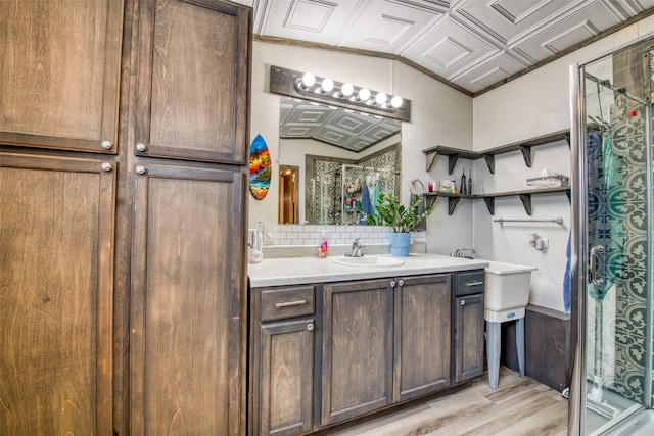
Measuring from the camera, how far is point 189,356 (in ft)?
4.16

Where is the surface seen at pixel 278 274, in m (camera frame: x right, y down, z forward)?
(-0.25, 0.29, 1.51)

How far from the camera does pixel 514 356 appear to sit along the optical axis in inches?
92.5

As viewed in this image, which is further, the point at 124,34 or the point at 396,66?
the point at 396,66

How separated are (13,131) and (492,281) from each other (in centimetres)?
260

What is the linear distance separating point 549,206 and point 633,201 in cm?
71

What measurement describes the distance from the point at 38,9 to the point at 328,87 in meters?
1.58

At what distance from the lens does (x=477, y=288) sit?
79.3 inches

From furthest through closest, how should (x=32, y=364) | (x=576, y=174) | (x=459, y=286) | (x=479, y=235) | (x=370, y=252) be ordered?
(x=479, y=235)
(x=370, y=252)
(x=459, y=286)
(x=576, y=174)
(x=32, y=364)

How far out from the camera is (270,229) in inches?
83.4

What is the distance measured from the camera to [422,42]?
2.33m

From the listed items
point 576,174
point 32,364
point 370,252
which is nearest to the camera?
point 32,364

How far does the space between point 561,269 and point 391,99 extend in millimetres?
1922

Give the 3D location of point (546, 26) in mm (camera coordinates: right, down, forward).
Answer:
(1532, -1343, 2057)

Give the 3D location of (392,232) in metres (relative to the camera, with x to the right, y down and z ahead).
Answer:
(0.56, 0.12, 2.50)

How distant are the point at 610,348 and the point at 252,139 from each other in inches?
100

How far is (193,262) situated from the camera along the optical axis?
1.27m

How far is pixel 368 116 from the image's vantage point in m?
2.46

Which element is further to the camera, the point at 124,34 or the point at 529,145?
the point at 529,145

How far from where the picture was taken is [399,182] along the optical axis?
101 inches

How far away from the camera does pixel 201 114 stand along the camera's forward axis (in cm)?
128

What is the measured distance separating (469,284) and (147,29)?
87.4 inches

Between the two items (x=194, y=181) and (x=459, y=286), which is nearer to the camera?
(x=194, y=181)
